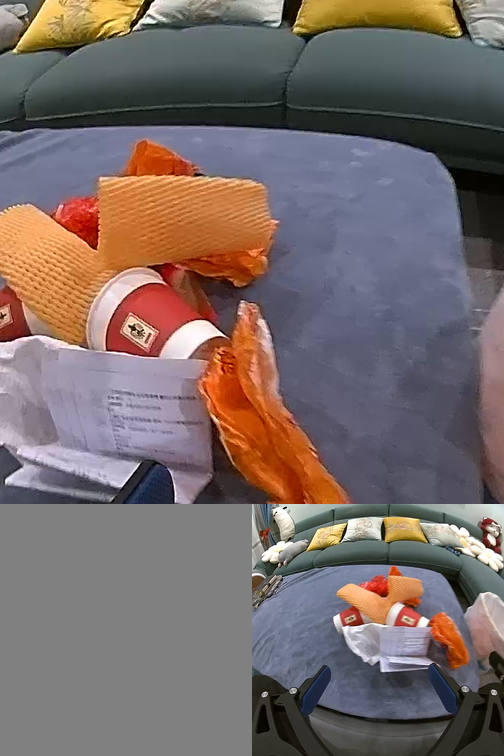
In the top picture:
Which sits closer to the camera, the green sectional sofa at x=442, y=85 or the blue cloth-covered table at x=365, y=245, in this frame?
the blue cloth-covered table
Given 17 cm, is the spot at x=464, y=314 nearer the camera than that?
no
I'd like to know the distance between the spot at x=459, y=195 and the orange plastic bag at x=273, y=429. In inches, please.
about 47.4 in
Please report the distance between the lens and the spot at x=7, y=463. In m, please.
about 0.285 m
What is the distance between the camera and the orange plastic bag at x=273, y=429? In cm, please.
about 20.2 cm
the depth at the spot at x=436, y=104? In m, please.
about 0.933 m
